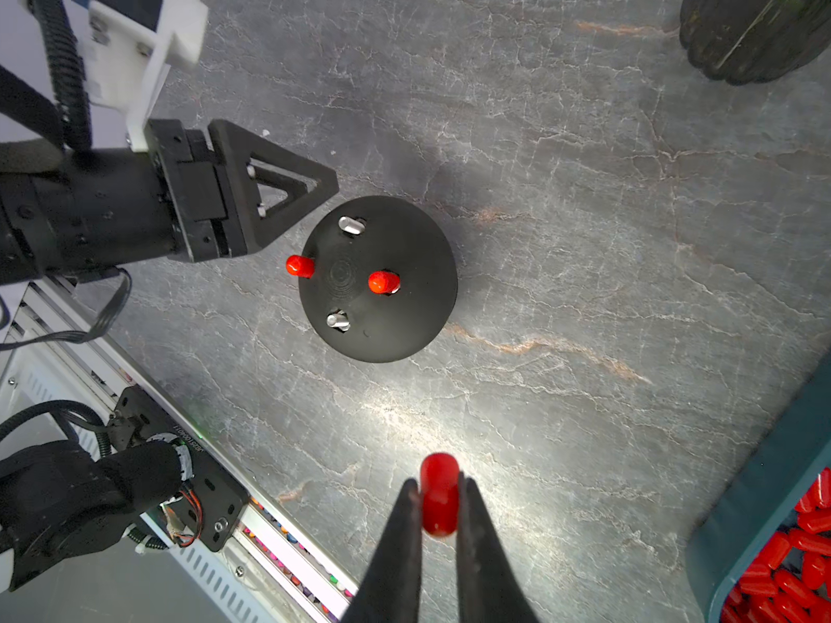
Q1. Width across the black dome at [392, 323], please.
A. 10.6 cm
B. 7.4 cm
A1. A

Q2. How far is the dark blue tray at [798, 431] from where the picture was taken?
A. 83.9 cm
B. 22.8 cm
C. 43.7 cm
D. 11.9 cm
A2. B

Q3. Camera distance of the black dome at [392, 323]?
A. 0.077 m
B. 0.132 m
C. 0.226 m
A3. C

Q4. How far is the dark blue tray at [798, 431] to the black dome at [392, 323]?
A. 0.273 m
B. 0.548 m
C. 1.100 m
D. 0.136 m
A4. A

